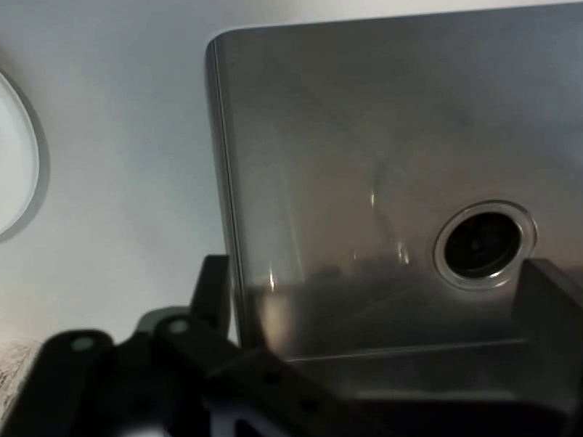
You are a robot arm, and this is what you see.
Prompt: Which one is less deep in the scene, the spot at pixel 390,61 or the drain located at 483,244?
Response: the spot at pixel 390,61

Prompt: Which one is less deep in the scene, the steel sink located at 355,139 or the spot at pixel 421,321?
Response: the steel sink located at 355,139

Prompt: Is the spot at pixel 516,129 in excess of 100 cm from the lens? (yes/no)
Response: no

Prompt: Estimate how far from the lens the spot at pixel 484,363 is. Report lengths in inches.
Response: about 26.0 in

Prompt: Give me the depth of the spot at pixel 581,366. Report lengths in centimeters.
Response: about 13.1 cm

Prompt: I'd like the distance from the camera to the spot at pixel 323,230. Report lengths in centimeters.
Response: about 59.2 cm

